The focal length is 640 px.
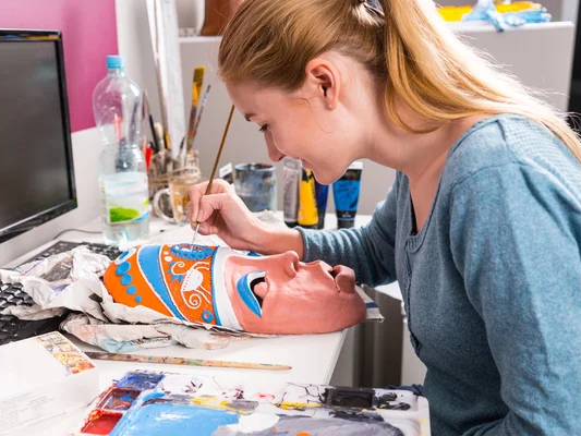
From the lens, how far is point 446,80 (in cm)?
75

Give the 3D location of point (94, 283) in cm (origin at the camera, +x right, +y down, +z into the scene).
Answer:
(-28, 9, 89)

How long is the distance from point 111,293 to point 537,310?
0.56 meters

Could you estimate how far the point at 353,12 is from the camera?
768 millimetres

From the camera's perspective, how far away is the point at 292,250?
1097 millimetres

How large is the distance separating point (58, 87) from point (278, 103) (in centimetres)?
57

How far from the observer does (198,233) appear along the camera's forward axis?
1133mm

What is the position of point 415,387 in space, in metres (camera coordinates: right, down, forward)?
(0.20, 0.27, 1.01)

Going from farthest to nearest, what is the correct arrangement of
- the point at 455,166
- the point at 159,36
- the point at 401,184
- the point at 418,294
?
the point at 159,36 > the point at 401,184 > the point at 418,294 > the point at 455,166

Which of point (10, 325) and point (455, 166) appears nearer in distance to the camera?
point (455, 166)

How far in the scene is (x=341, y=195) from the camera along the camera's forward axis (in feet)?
4.52

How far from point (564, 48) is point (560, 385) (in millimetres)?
1212

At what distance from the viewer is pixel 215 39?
1753mm

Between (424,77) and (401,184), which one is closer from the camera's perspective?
(424,77)

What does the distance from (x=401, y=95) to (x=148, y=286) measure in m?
0.42

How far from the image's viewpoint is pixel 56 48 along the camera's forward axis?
3.79 ft

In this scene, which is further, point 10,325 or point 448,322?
point 10,325

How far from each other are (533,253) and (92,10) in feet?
4.02

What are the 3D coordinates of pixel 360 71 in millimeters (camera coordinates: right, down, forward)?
(85, -179, 776)

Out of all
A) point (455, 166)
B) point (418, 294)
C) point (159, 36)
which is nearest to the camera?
point (455, 166)

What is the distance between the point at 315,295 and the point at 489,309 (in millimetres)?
339

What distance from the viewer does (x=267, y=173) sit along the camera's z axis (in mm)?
1438

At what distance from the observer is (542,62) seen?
1.59 m
